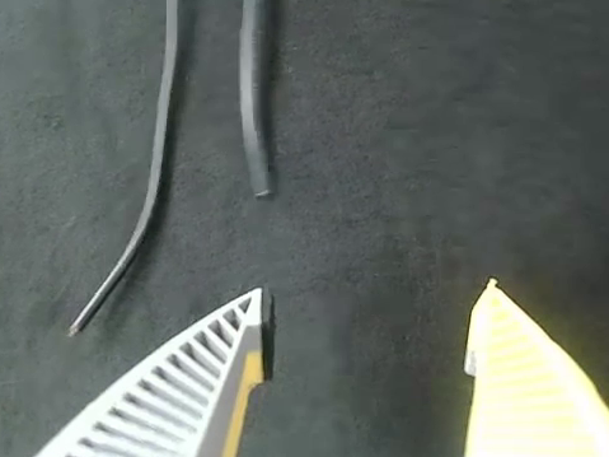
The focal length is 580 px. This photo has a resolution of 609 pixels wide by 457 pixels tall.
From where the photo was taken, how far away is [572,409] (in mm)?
92

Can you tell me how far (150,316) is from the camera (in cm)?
18.3

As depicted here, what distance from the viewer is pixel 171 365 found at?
10.1cm

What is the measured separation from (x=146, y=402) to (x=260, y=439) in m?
0.079

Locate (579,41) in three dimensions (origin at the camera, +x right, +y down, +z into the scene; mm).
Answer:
(80, -55, 170)

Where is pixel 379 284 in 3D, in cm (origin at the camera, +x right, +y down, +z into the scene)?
(2.1, 1.6, 16.6)

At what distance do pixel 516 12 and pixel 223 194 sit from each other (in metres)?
0.108

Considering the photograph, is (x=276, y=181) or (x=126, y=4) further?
(x=126, y=4)

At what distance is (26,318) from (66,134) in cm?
6.8

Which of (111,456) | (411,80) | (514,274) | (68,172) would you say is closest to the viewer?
(111,456)

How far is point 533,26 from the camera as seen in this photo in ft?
0.573

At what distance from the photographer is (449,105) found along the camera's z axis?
17.5 cm

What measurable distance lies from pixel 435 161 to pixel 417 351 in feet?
0.182

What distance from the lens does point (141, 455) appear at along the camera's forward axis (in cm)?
8.3

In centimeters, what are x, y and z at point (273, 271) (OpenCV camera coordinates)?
(-0.9, 1.3, 17.6)

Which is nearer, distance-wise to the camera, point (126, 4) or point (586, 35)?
point (586, 35)

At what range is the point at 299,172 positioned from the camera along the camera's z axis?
0.600ft

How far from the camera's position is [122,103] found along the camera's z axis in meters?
0.210

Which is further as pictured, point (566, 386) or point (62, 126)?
point (62, 126)

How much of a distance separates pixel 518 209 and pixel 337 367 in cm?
6.6

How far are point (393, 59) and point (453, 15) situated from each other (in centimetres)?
2.3

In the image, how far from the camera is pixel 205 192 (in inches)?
7.48

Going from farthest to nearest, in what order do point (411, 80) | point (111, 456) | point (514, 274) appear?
point (411, 80) → point (514, 274) → point (111, 456)
